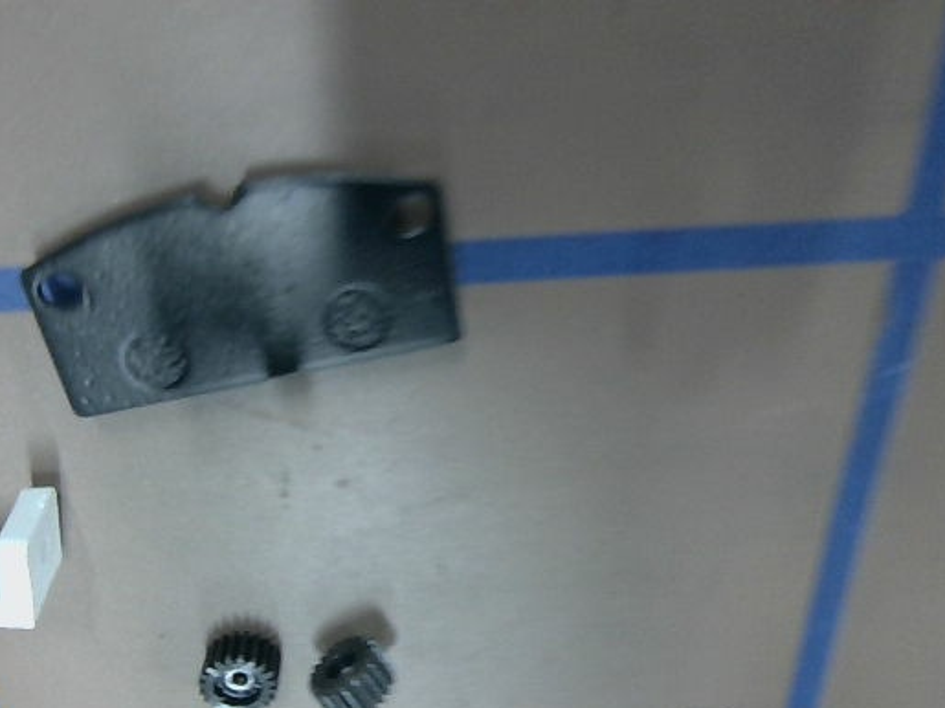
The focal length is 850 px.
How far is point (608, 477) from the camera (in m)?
0.22
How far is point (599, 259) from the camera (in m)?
0.19
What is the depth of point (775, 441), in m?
0.21
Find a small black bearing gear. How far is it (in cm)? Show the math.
Pixel: (353, 674)
Opposite edges: (320, 700), (384, 657)
Size in pixels = sqrt((384 - 320)^2 + (700 - 657)^2) = 77 px
True size: about 2.0 cm
Depth = focal length * true size / size in pixels = 850 * 2.0 / 77 = 22.1 cm
